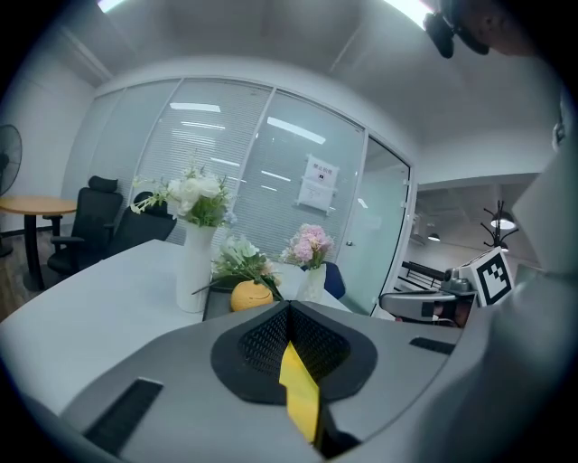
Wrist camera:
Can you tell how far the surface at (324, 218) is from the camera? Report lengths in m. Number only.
1.291
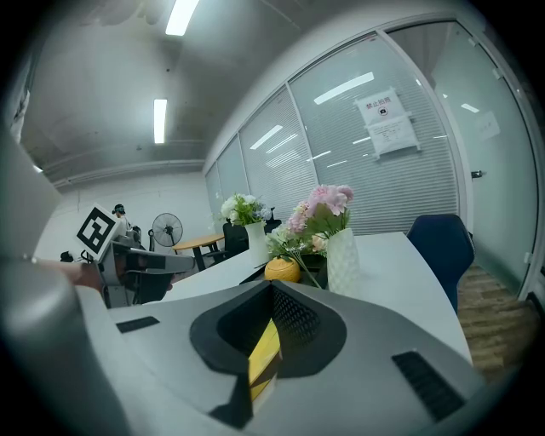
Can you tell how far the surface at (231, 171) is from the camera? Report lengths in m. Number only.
2.331
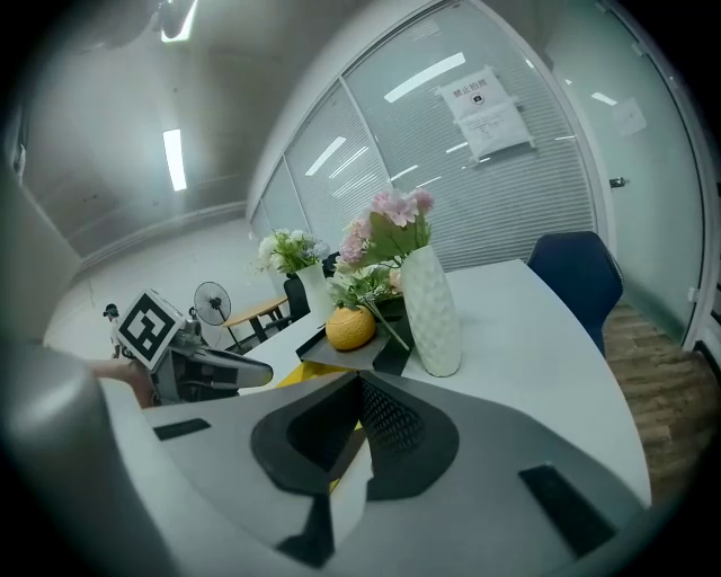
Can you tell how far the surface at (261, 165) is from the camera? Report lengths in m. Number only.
2.076
